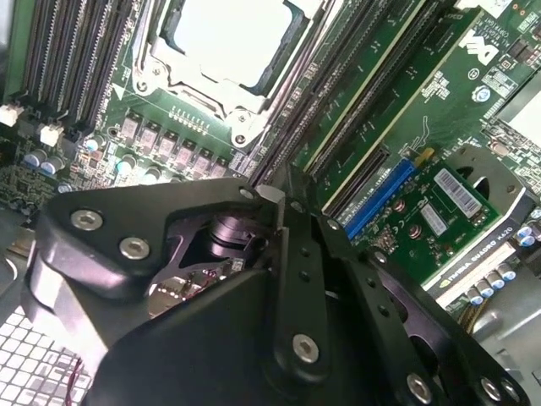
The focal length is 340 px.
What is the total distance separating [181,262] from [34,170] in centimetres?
15.0

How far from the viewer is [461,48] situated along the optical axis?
0.15 metres

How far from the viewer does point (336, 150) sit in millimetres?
181

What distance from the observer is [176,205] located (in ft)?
0.31

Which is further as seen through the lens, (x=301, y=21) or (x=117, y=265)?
(x=301, y=21)

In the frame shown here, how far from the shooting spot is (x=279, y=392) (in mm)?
60

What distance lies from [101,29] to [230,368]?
16.0cm

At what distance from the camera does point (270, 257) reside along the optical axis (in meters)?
0.10

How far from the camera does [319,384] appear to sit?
0.06 metres

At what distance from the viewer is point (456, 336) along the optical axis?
9.7 centimetres

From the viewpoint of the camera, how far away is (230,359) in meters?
0.06

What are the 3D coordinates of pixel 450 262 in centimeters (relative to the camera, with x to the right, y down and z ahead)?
(7.2, 2.5, 13.2)

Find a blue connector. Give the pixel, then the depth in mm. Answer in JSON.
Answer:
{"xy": [380, 199], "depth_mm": 189}

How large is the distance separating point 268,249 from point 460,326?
0.209ft

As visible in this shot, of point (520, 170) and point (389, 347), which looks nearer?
point (389, 347)

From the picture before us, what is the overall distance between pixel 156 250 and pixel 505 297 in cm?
24.7

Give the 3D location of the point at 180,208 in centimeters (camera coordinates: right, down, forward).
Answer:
(-2.5, 0.2, 9.3)

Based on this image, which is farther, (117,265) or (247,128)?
(247,128)
